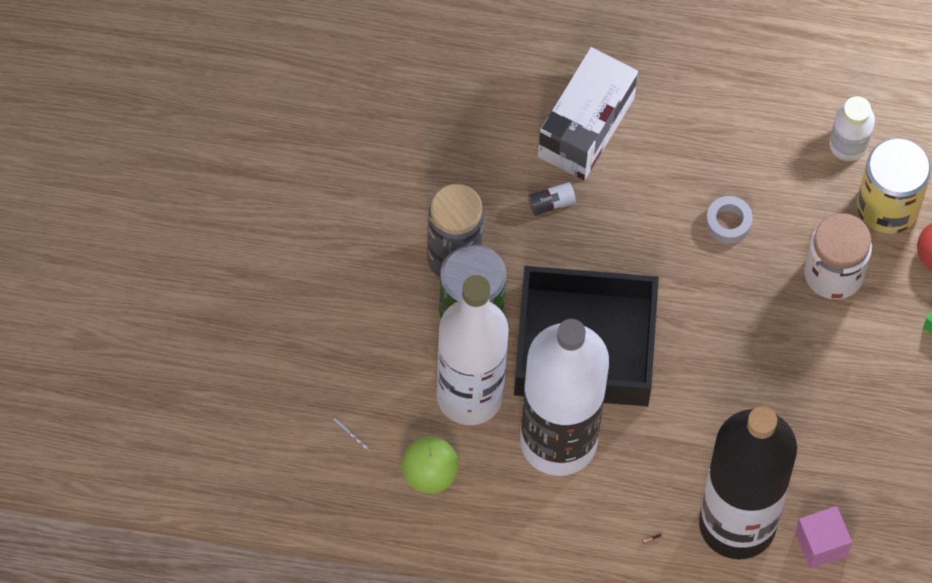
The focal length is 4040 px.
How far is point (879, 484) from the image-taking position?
4.556 metres

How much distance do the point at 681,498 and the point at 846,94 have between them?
1.799ft

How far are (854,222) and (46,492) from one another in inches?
37.81

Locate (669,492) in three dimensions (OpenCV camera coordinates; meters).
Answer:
(0.229, 0.226, 4.547)

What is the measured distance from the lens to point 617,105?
15.278 ft

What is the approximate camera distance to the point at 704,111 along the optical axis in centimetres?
473.9

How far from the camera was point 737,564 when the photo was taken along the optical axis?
451.4 centimetres

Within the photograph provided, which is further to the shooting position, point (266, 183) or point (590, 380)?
point (266, 183)

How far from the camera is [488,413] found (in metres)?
4.557

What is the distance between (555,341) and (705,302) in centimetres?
38.0

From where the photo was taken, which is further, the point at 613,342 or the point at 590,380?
the point at 613,342

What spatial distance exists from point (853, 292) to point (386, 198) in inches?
21.67

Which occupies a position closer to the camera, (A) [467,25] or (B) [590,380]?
(B) [590,380]

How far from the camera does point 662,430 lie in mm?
4577

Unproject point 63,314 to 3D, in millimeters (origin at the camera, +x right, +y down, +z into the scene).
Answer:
(-460, 26, 4617)

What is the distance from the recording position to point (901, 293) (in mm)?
4651

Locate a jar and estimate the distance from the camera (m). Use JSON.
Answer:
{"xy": [453, 223], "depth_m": 4.516}

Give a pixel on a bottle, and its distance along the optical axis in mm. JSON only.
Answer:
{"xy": [852, 130], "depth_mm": 4652}

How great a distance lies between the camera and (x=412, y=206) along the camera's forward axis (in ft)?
15.358
